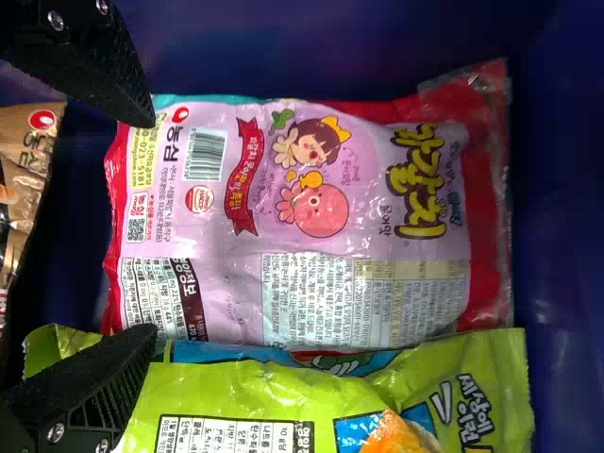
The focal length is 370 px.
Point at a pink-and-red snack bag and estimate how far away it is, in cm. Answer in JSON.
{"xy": [294, 224], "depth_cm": 18.5}
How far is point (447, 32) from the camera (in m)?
0.188
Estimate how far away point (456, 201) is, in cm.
18.9
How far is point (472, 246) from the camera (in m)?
0.188
